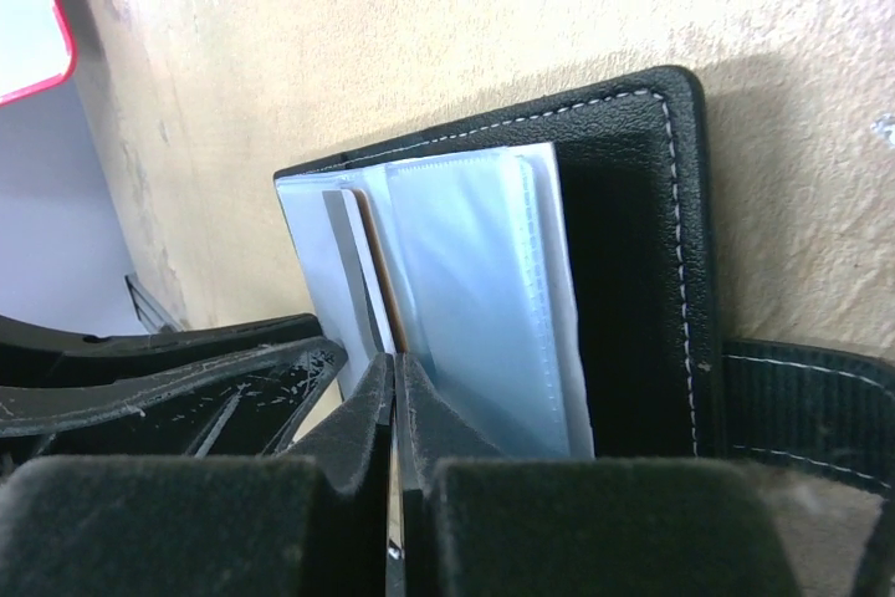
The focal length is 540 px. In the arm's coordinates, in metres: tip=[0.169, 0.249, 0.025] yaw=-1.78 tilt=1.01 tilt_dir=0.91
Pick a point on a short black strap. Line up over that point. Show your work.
Short black strap: at (819, 403)
Going straight down, the gripper lands at: (442, 343)
Error right in the image ≈ 0.086 m
Error up in the image ≈ 0.037 m, after correcting for the viewing angle (in raw pixels, the point is below the landing spot)
Image right, in the arm's axes = (cos(yaw), sin(yaw)) = (cos(-1.78), sin(-1.78)) = (-0.208, -0.978)
Image up, in the arm's axes = (-sin(yaw), cos(yaw)) = (0.978, -0.208)
Move = error right × image right + error up × image up = 0.086 × (-0.208, -0.978) + 0.037 × (0.978, -0.208) = (0.018, -0.092) m
New position = tip + move = (0.169, 0.249) + (0.018, -0.092) = (0.187, 0.157) m
Length of the move = √(0.018² + (-0.092)²) = 0.094 m
Lined up to begin with (within 0.02 m)? 0.094 ≥ 0.02, so no
